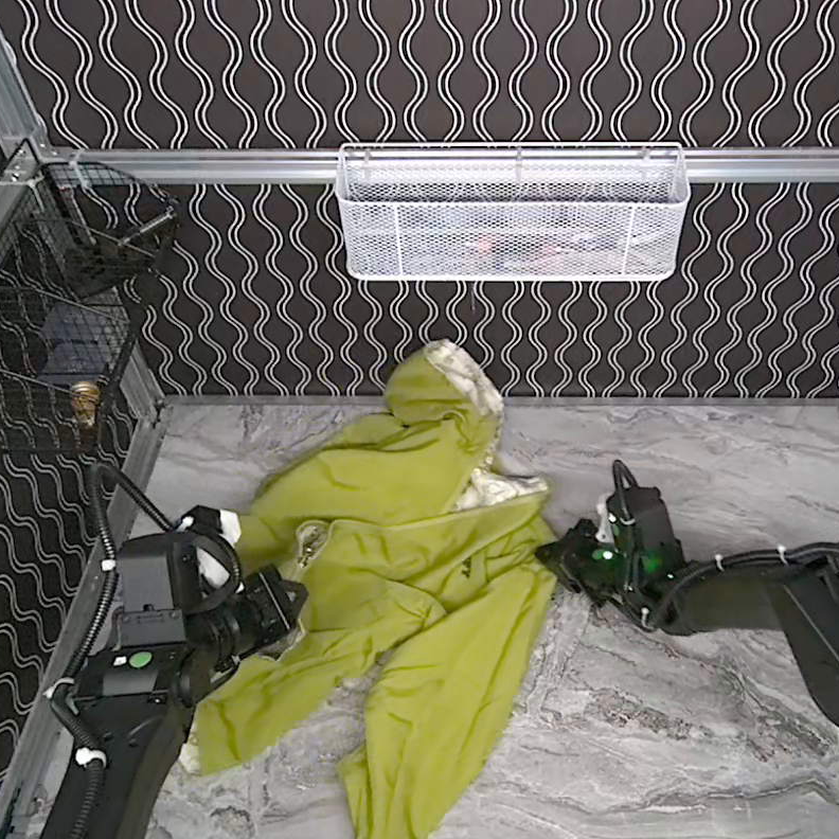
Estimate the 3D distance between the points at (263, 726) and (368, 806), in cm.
17.1
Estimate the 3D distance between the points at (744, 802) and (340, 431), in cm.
73.6
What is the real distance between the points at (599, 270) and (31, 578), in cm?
77.8
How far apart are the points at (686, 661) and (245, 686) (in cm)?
52.2
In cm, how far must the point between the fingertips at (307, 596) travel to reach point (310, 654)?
12.4
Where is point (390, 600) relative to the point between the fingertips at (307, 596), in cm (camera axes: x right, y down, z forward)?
7.3, 1.9, 11.2
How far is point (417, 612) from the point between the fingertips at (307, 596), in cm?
15.7
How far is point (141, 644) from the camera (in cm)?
62.4
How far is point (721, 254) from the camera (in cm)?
107.2
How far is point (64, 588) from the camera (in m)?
1.036
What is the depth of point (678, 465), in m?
1.151
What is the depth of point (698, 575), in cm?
74.7
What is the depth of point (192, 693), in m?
0.591
